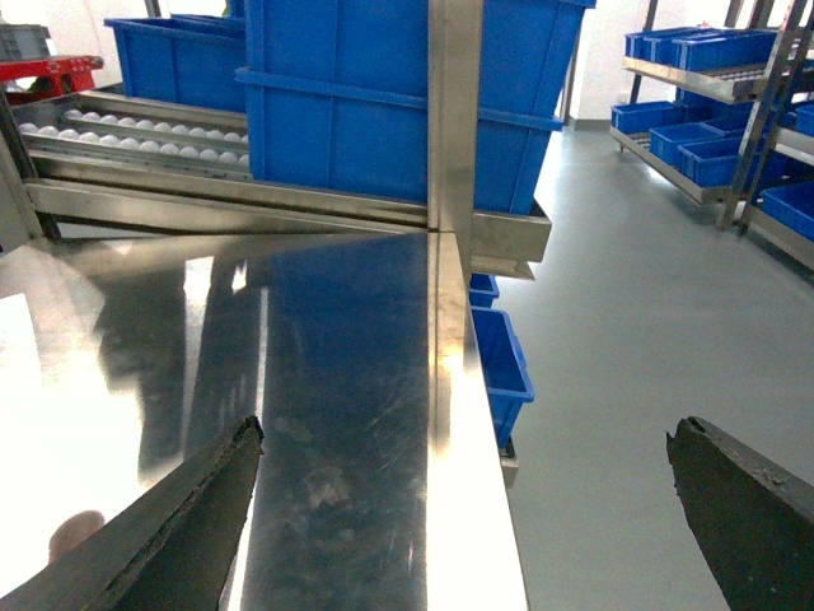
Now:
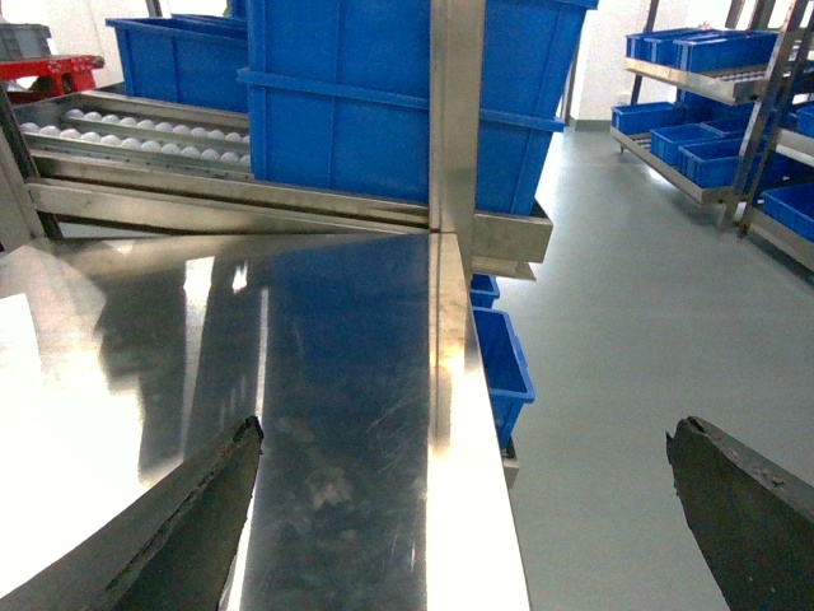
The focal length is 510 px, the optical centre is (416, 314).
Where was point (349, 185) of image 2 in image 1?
[347, 184]
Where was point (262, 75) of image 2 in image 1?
[260, 75]
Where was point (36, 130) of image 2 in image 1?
[34, 130]
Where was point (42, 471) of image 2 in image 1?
[41, 471]
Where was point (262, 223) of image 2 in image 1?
[261, 223]
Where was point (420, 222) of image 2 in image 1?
[419, 221]
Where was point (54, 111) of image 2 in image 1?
[52, 111]
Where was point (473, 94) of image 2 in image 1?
[472, 94]
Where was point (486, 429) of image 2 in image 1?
[484, 429]
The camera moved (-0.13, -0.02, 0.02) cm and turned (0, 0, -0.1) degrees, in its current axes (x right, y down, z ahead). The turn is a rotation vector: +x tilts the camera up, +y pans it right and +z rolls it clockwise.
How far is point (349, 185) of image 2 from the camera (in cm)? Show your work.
Match in image 1: (347, 184)
Lens distortion: small
Corrected for the turn = (347, 184) rotated by (0, 0, 0.1) degrees = (347, 184)
Parallax in x = 347 - 349 = -2 px, too small to triangulate
Depth ≈ 81.0 cm
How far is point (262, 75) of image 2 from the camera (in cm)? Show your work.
Match in image 1: (260, 75)
Lens distortion: small
Corrected for the turn = (260, 75) rotated by (0, 0, 0.1) degrees = (260, 75)
Parallax in x = 260 - 262 = -2 px, too small to triangulate
Depth ≈ 72.2 cm
